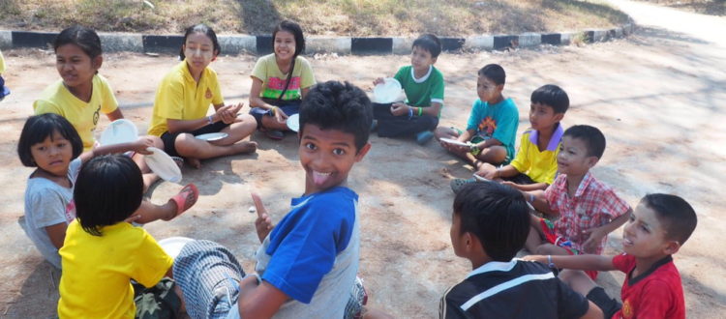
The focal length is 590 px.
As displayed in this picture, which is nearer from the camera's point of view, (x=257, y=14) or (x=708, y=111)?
(x=708, y=111)

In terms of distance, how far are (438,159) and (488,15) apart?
603 cm

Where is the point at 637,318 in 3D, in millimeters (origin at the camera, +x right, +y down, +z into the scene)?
(1035, 601, 2240)

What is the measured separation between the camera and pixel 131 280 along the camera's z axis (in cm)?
246

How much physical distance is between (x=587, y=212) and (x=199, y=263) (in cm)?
196

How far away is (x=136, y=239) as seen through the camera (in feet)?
6.98

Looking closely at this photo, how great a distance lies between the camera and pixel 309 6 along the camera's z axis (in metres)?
8.35

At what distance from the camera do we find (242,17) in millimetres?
7656

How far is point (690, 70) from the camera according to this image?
28.7ft

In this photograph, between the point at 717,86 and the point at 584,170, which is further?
the point at 717,86

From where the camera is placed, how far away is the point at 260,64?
473cm

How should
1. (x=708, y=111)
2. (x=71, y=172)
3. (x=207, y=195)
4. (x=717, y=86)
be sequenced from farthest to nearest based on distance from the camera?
(x=717, y=86)
(x=708, y=111)
(x=207, y=195)
(x=71, y=172)

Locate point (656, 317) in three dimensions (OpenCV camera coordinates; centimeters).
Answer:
(108, 58, 218)

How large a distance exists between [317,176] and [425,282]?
1.27m

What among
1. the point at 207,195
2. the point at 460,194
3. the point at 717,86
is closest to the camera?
the point at 460,194

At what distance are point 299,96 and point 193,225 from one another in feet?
6.43

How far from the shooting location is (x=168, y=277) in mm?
2434

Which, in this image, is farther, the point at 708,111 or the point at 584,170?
the point at 708,111

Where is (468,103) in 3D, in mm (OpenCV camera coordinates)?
(1076, -565, 6031)

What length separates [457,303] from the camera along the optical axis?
1879 millimetres

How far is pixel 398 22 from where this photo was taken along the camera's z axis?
8703 mm

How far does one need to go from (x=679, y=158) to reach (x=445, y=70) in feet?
10.2

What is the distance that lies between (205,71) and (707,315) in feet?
11.0
